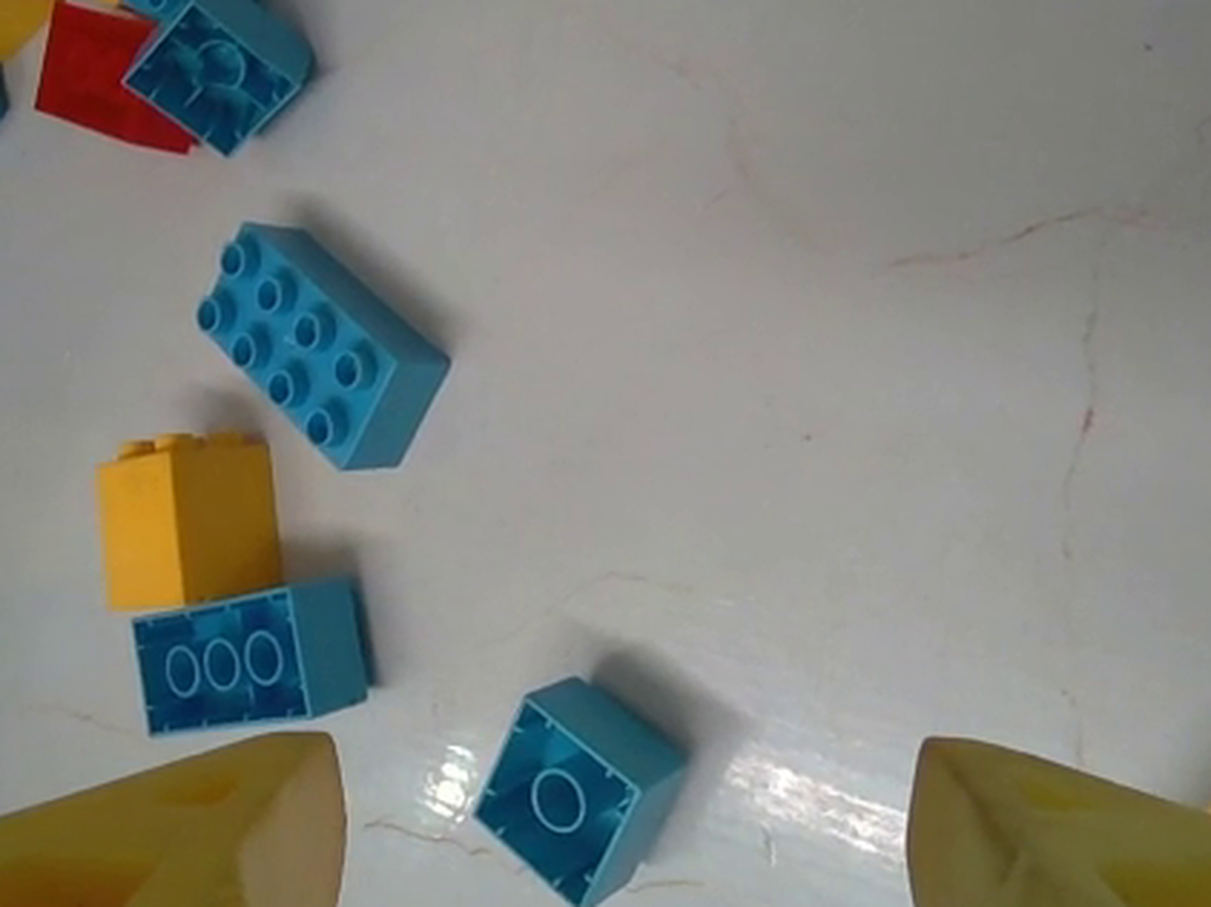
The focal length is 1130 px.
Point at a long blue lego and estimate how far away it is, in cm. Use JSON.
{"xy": [325, 345], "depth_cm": 26.2}
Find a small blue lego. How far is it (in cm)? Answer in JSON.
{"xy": [583, 790], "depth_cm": 22.2}
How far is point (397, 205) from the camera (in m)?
0.277
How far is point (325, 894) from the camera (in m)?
0.090
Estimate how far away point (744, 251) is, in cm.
22.7
